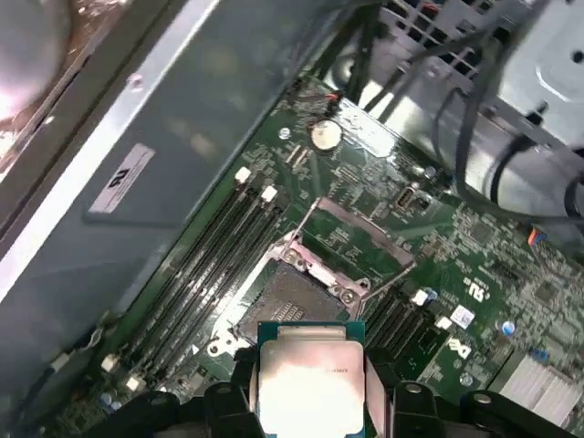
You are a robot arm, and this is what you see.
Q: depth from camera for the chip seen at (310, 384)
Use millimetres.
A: 143 millimetres
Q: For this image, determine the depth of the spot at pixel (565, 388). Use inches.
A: 9.3 inches
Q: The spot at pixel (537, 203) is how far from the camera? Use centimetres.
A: 25.6 centimetres
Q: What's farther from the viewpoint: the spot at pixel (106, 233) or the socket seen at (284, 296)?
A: the socket seen at (284, 296)
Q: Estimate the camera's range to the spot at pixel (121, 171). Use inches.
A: 5.2 inches
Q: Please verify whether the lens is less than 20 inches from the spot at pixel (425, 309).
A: yes
